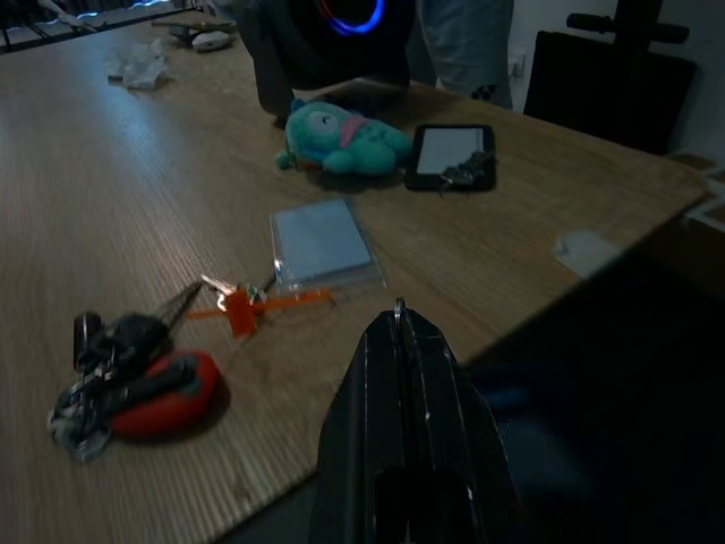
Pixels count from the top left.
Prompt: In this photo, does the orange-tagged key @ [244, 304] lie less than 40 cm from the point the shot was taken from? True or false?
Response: true

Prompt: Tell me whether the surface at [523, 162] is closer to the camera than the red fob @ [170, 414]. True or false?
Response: false

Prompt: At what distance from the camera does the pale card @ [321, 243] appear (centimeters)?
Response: 30.0 cm

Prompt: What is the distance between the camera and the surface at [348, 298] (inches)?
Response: 10.1 in

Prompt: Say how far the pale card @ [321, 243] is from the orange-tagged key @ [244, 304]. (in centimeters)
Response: 7.1 cm

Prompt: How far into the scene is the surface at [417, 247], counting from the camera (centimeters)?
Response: 28.8 cm

